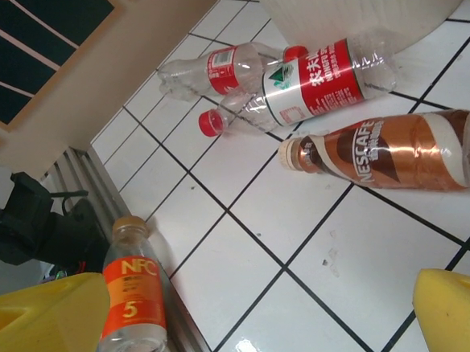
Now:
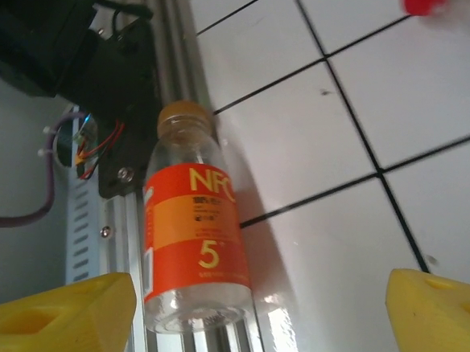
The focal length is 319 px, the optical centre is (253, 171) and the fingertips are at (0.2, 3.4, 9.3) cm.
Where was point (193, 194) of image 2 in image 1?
[123, 276]
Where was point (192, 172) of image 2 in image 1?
[124, 263]
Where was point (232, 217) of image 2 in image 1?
[151, 284]
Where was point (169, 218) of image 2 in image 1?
[112, 292]
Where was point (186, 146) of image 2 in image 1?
[130, 244]
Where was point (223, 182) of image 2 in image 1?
[145, 264]
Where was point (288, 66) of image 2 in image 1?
[172, 184]
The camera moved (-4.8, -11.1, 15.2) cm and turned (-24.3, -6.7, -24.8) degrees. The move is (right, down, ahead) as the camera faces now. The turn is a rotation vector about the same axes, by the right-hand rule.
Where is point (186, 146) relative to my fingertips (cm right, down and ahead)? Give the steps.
In image 1: (130, 244)
Lens distortion: small
With the camera's turn undone = (130, 244) rotated by (24.3, 6.7, 24.8) degrees = (178, 60)
Disparity in y = 60 − 146 = -86 px
Pixels from centre = 60 − 171 = -111 px
Depth = (focal length × move down − pixels from centre × move ahead) / disparity = (319 × (-11.1) − (-111) × 15.2) / (-86) = (-3540.9 − (-1687.2)) / (-86) = -1853.7 / (-86) = 21.6 cm
Right of the camera = (x − centre x) × depth / focal length = (186 − 253) × 21.6 / 319 = -4.5 cm
Down from the camera = (y − centre y) × depth / focal length = (146 − 171) × 21.6 / 319 = -1.7 cm
Offset = (right, down, depth) − fingertips = (-4.5, -1.7, 21.6) − (0.2, 3.4, 9.3) = (-4.7, -5.1, 12.3) cm
Is that point where the fingertips would close? no
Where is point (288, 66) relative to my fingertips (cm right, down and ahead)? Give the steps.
In image 1: (172, 184)
Lens distortion: small
With the camera's turn undone = (172, 184) rotated by (24.3, 6.7, 24.8) degrees = (237, 17)
Disparity in x = 237 − 288 = -51 px
Pixels from centre = 237 − 253 = -16 px
Depth = (focal length × move right − pixels from centre × move ahead) / disparity = (319 × (-4.8) − (-16) × 15.2) / (-51) = (-1531.2 − (-243.2)) / (-51) = -1288 / (-51) = 25.3 cm
Right of the camera = (x − centre x) × depth / focal length = (288 − 253) × 25.3 / 319 = 2.8 cm
Down from the camera = (y − centre y) × depth / focal length = (66 − 171) × 25.3 / 319 = -8.3 cm
Offset = (right, down, depth) − fingertips = (2.8, -8.3, 25.3) − (0.2, 3.4, 9.3) = (2.6, -11.7, 16.0) cm
Is that point where the fingertips would close? no
